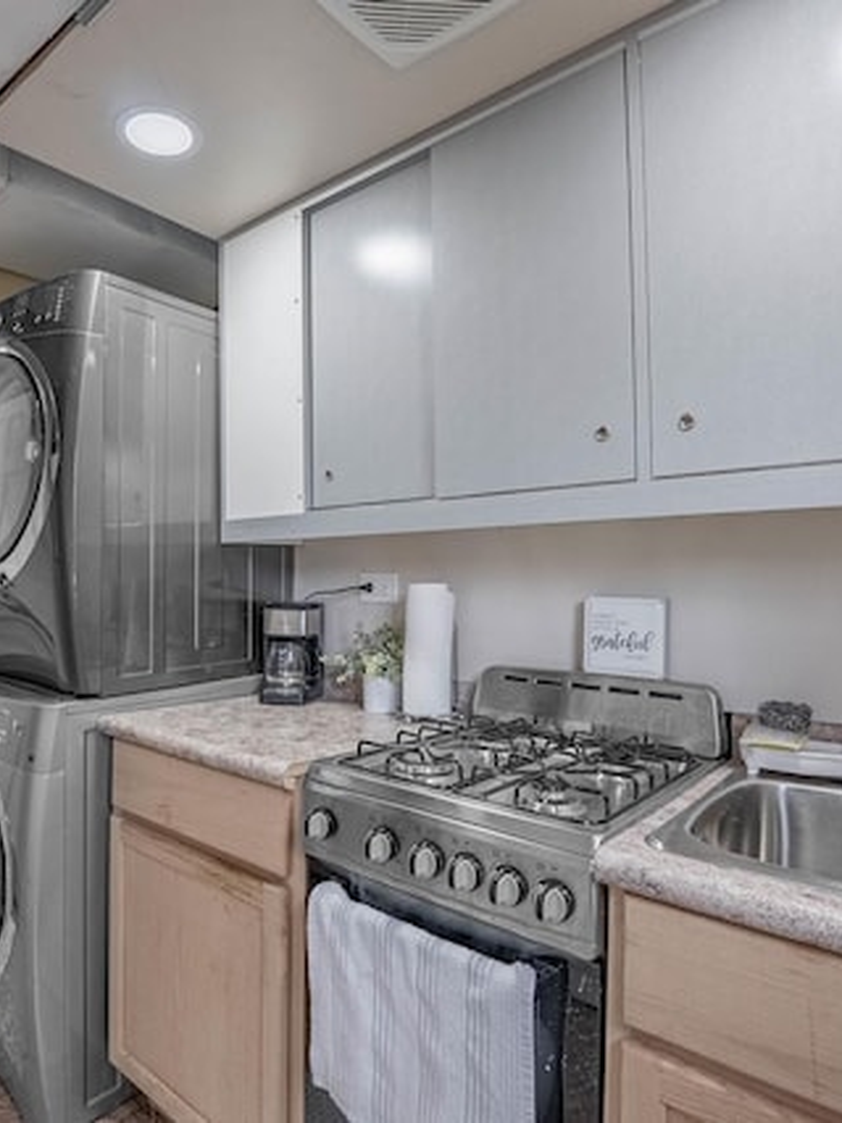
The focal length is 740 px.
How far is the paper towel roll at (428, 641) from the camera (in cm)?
180.0
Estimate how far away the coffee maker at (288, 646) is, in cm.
198.9
